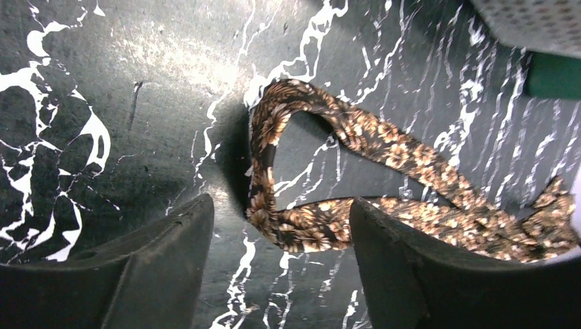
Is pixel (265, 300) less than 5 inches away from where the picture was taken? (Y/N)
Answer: N
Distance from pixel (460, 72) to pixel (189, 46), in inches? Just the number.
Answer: 10.6
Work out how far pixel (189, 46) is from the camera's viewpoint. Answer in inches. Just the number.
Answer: 6.1
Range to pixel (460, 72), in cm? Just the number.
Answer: 29.5
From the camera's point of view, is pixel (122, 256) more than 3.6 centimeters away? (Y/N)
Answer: Y
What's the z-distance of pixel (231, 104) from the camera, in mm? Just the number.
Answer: 174
